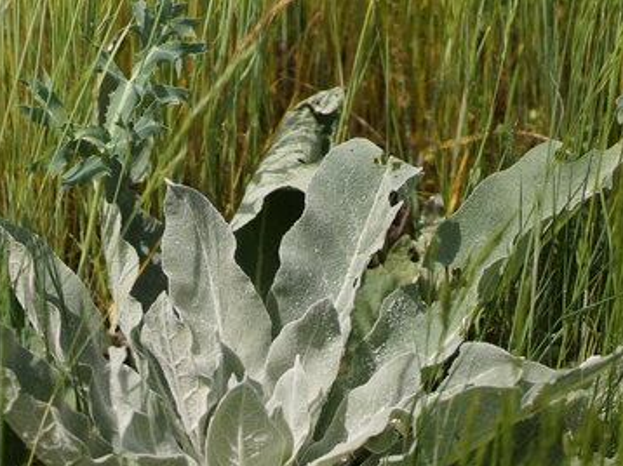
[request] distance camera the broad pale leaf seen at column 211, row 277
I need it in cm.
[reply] 154.1 centimetres
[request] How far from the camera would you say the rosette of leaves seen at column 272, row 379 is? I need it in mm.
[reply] 1537 millimetres
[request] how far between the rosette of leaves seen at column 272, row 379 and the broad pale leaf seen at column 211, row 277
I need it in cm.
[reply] 8.7 centimetres
